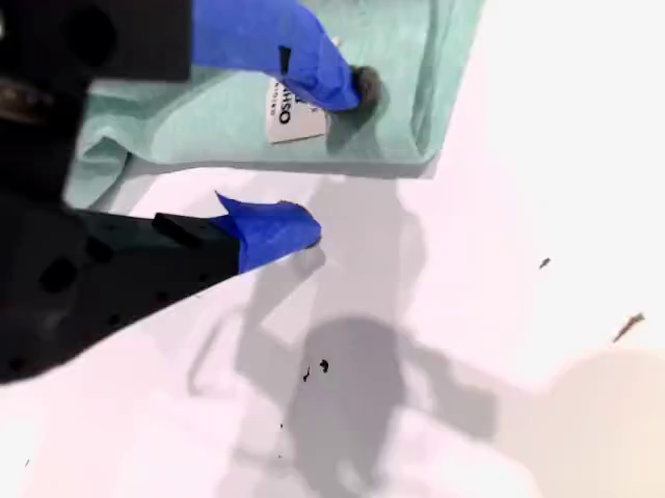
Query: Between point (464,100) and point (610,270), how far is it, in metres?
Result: roughly 0.046 m
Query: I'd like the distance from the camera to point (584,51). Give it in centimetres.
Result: roughly 7.7 cm
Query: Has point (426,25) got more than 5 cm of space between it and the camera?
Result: yes
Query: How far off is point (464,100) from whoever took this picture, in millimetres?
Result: roughly 90 mm
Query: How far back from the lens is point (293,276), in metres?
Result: roughly 0.111 m
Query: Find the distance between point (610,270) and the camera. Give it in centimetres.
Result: roughly 7.1 cm
